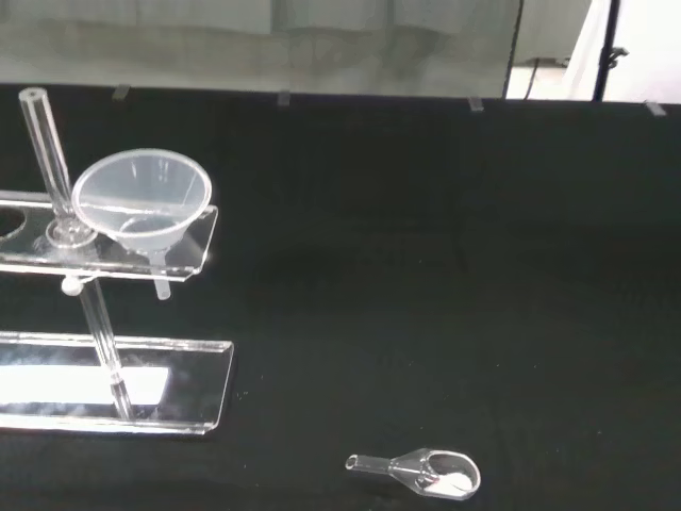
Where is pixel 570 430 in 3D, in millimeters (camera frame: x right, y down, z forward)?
(196, 150, 565)

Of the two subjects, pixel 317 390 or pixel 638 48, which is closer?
pixel 317 390

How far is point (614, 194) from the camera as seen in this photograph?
2.748 feet

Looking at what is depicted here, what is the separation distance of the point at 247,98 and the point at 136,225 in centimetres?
57.8

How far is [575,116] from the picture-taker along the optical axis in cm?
98.5

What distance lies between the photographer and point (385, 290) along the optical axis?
0.686 m

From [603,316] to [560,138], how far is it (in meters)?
0.353

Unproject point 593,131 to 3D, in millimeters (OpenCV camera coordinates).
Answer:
(364, -183, 954)

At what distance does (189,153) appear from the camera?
2.848ft

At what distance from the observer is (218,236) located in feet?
2.434

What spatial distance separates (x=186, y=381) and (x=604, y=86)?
40.58 inches

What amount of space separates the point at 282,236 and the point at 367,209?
0.115 m

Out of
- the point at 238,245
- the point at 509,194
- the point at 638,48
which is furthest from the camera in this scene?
the point at 638,48

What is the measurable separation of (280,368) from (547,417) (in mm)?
242

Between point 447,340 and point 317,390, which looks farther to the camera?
point 447,340

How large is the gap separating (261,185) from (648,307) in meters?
0.466

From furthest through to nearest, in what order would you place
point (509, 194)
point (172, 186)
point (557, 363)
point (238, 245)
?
point (509, 194)
point (238, 245)
point (557, 363)
point (172, 186)

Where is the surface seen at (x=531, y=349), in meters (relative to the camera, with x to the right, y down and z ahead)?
(0.182, 0.090, 0.633)

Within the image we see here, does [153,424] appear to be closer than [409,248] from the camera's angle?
Yes

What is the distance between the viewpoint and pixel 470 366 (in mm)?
613

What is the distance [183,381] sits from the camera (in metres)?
0.584

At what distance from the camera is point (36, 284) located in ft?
2.204

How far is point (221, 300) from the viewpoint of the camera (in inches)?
26.18
